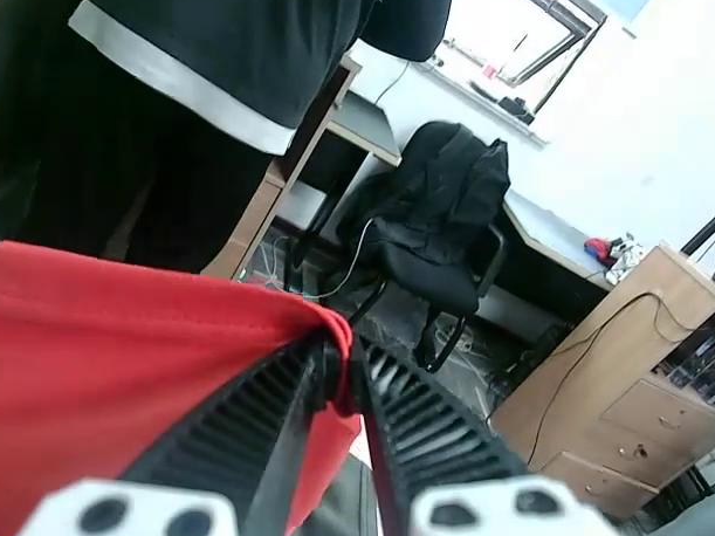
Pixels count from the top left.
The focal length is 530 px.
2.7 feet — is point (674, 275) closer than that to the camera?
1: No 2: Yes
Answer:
1
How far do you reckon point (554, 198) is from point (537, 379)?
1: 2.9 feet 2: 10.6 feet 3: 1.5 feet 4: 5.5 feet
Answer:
1
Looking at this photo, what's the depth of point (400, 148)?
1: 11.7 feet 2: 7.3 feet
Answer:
2
